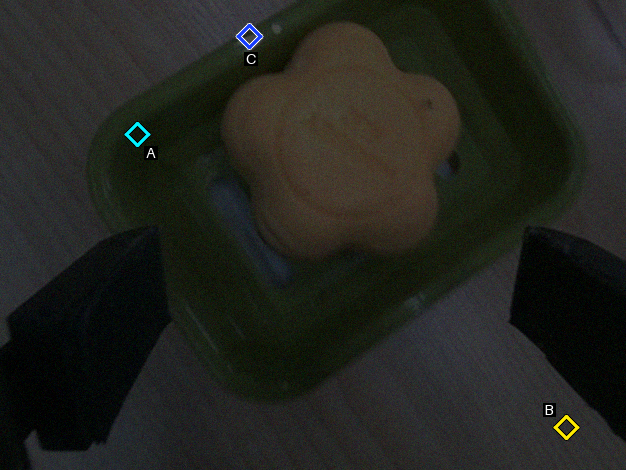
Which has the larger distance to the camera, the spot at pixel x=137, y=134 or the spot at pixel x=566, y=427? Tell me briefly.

Looks like the spot at pixel x=566, y=427.

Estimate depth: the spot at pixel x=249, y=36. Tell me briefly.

Somewhere near 0.113m.

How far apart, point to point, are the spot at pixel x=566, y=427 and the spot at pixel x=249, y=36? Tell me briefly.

About 0.171m apart.

